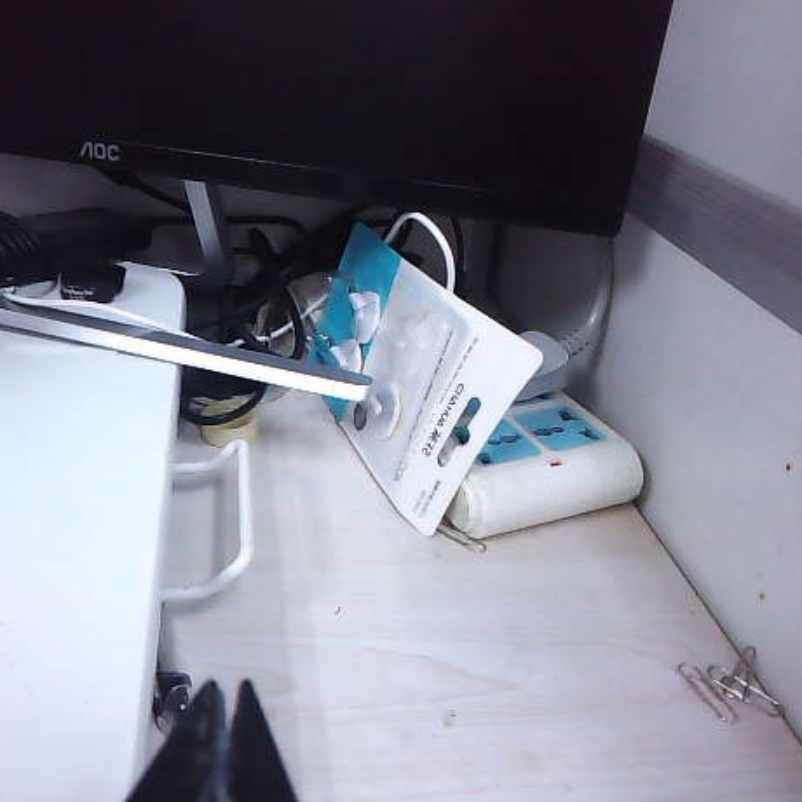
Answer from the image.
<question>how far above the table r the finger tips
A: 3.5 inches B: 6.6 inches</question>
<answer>B</answer>
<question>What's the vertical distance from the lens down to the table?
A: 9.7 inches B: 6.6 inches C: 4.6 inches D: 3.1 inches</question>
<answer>A</answer>
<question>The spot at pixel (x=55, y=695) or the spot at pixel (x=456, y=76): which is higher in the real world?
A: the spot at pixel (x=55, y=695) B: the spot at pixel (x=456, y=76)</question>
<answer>B</answer>
